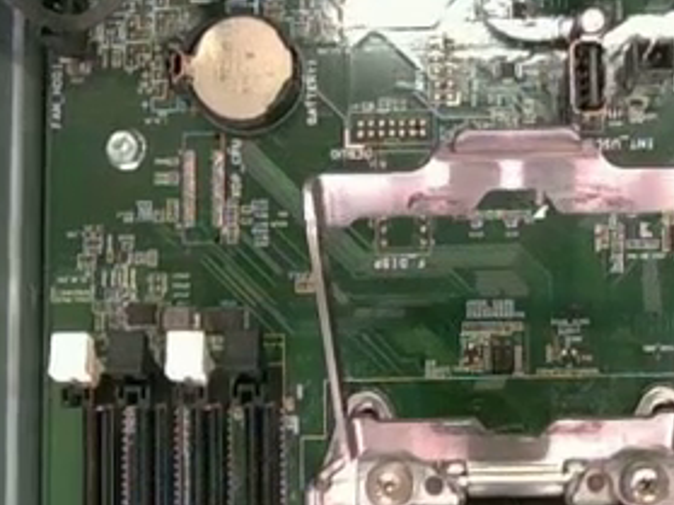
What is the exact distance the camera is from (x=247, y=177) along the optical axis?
0.621ft

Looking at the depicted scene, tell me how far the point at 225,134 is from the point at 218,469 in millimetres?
64

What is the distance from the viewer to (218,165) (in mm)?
190

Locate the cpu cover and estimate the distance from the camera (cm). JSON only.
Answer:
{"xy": [520, 184], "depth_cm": 17.5}

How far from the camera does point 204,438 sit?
183 millimetres

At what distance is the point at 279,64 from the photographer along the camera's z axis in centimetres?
18.4

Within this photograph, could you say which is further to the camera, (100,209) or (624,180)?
(100,209)

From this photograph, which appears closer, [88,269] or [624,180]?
[624,180]

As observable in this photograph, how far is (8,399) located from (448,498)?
83 mm

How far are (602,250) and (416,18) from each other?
58 mm

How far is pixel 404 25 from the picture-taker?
0.614 ft

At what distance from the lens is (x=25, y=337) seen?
18.9cm

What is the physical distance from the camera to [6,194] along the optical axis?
0.187 metres

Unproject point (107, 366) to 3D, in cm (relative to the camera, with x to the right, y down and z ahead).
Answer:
(-4.0, 2.0, 17.5)

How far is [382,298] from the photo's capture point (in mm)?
183

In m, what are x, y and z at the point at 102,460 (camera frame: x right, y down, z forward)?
(-0.043, 0.039, 0.186)
